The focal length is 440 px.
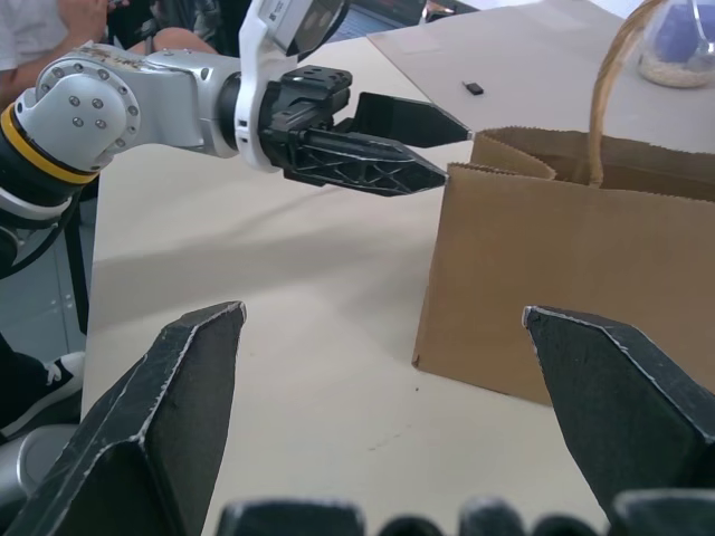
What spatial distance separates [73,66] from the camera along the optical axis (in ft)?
0.779

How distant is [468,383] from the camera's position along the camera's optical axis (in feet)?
0.915

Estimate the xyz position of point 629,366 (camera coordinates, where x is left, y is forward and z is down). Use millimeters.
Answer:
(-43, 69, 15)

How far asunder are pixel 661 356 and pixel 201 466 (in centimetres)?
7.6

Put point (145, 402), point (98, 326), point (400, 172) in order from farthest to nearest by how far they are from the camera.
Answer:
point (98, 326) > point (400, 172) > point (145, 402)

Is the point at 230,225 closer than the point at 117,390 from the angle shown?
No

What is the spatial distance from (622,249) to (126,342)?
0.311 metres

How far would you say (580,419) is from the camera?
0.268 feet

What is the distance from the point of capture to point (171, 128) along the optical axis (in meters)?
0.262

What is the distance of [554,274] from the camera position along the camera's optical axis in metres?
0.213

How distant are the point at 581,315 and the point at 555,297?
0.469 ft

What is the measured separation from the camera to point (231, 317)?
9.6 centimetres

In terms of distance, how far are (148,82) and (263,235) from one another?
15.6 centimetres

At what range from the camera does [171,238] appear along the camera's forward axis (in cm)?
38.0

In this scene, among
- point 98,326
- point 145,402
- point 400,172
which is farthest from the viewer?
point 98,326

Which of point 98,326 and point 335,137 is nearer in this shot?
point 335,137

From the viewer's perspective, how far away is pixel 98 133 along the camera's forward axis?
0.829 ft

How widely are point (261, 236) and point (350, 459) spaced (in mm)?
199

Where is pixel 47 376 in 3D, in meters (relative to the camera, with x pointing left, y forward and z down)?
(0.653, 0.936, 0.229)

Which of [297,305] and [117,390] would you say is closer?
[117,390]

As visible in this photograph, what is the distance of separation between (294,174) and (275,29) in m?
0.075

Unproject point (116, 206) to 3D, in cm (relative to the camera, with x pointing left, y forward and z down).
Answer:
(22.2, 41.3, -6.0)

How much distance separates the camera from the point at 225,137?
0.861 feet
